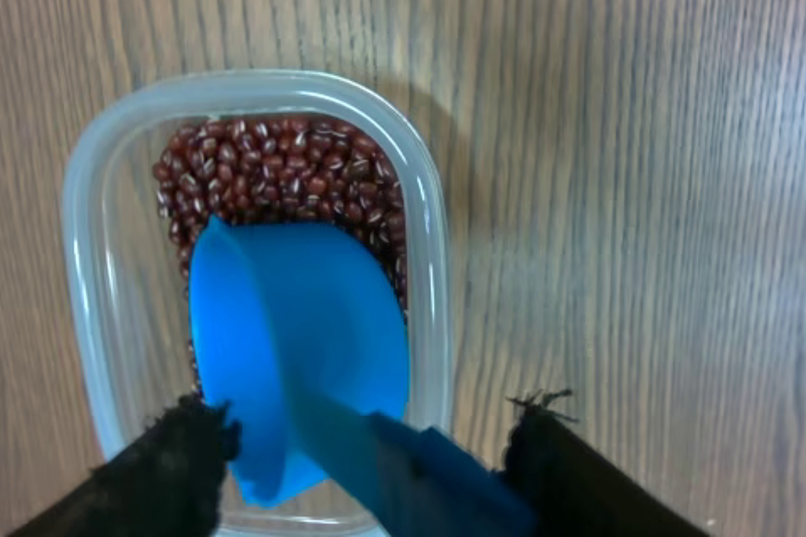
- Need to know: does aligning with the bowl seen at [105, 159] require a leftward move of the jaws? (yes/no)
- yes
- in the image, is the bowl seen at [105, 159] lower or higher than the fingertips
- higher
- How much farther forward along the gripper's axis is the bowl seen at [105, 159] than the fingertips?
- about 0.087 meters
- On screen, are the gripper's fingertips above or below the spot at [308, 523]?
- above
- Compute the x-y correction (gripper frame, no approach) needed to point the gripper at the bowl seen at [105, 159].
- left: 0.082 meters, up: 0.022 meters
